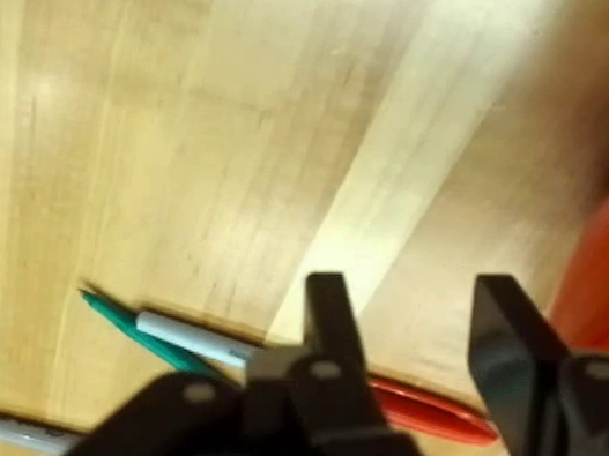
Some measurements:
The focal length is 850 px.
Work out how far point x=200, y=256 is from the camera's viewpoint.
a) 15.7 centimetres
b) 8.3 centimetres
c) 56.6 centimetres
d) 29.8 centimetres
d)

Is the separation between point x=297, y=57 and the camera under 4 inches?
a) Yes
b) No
b)

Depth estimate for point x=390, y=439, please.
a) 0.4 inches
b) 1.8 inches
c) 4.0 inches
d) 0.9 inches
c)

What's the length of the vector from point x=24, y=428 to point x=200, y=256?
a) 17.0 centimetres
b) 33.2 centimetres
a)

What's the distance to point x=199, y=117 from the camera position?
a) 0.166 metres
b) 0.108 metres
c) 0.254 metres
c)

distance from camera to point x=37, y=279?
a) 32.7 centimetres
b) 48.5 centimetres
a)

